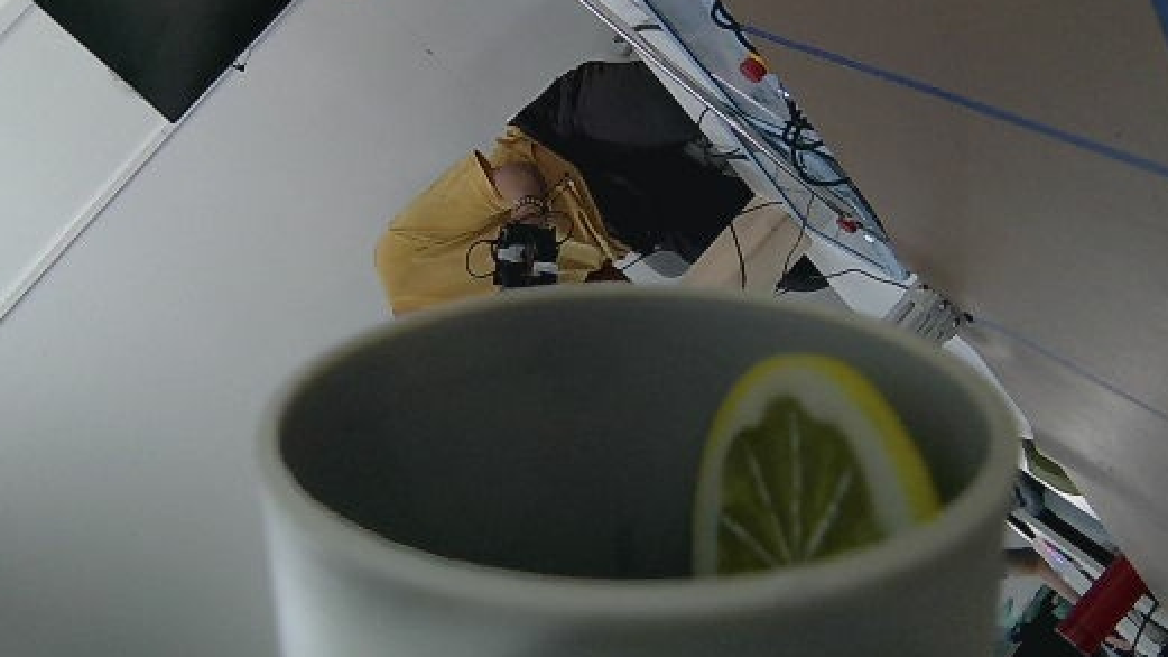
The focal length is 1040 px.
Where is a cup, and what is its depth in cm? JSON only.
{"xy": [608, 635], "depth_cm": 8.6}
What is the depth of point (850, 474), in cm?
13.3
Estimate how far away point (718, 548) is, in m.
0.15
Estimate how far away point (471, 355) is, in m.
0.15
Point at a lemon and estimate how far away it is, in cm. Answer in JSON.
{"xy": [808, 480], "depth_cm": 13.7}
